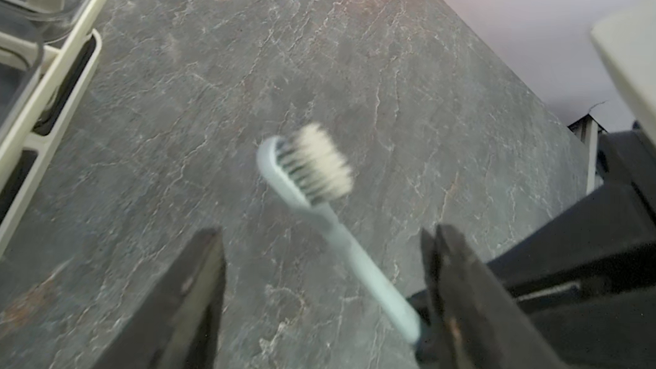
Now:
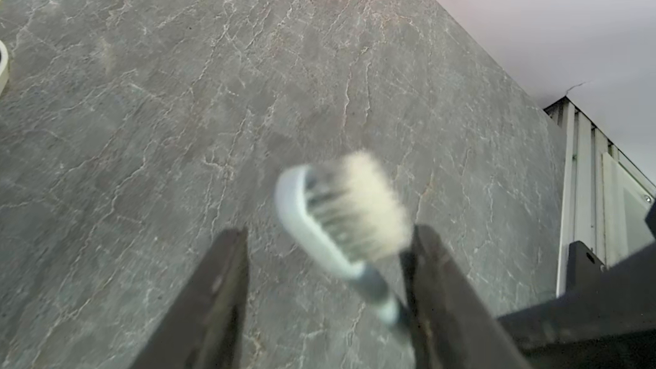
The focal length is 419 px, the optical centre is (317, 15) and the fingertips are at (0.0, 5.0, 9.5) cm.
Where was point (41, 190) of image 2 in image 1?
[126, 154]
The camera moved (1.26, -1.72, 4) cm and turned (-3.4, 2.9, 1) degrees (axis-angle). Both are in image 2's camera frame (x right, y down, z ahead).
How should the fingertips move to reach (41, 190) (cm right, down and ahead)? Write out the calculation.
Same point in image 1: (126, 154)
Lens distortion: small
Corrected for the turn = (126, 154) rotated by (3.4, -2.9, -1) degrees = (106, 133)
Shift in x = 106 - 41 = 65 px
Pixels from centre = 106 - 317 = -211 px
Depth = (focal length · move right - pixels from centre · move ahead) / shift = (419 · 1.26 - (-211) · 4) / 65 = (527.94 - (-844)) / 65 = 1371.94 / 65 = 21.1 cm
Right of the camera ≈ -13.9 cm
Down from the camera ≈ 8.3 cm
Offset = (right, down, depth) - fingertips = (-13.9, 8.3, 21.1) - (0.0, 5.0, 9.5) = (-13.9, 3.3, 11.6) cm
If I closed now, would that point be between the fingertips? no
